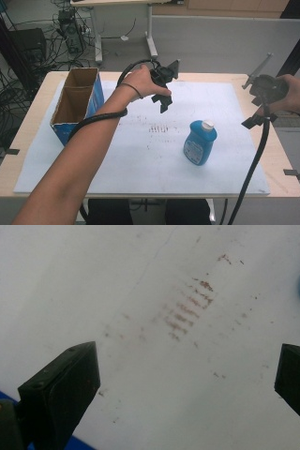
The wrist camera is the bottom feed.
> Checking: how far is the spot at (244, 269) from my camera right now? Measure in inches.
I'd say 8.6 inches.
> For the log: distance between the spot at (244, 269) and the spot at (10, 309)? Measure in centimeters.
The distance is about 26.7 centimeters.
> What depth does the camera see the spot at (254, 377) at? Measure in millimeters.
Roughly 249 millimeters from the viewpoint.
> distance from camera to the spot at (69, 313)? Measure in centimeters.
24.0 centimeters from the camera.
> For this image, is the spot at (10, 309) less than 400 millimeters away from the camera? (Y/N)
Y.
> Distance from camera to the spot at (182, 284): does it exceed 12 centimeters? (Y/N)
Y.
